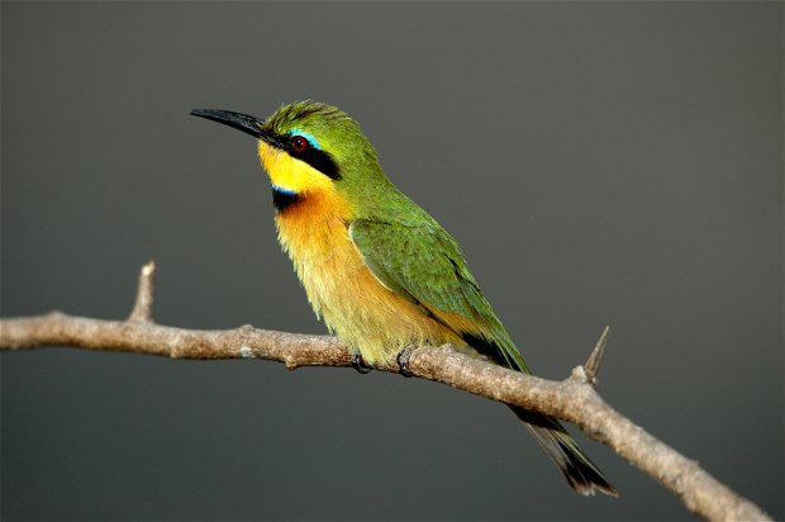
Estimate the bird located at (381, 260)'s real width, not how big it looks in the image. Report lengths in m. 0.038 metres.
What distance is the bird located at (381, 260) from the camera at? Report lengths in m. 0.361 metres.
